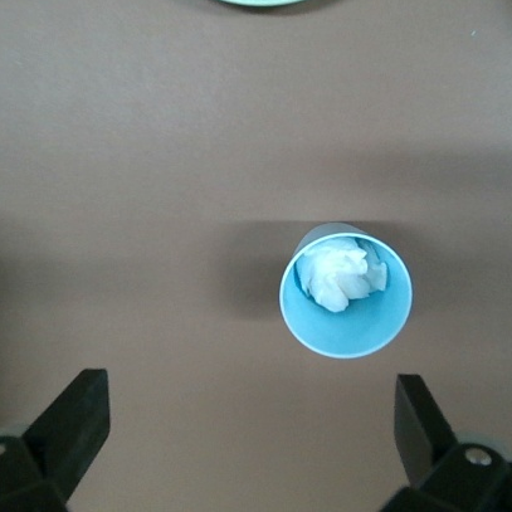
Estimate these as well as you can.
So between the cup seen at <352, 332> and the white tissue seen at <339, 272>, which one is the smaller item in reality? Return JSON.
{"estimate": "white tissue"}
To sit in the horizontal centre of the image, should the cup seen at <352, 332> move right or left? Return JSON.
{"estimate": "left"}
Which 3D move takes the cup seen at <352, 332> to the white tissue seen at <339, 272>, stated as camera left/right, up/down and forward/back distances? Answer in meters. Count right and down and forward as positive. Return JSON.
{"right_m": -0.008, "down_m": -0.038, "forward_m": 0.008}
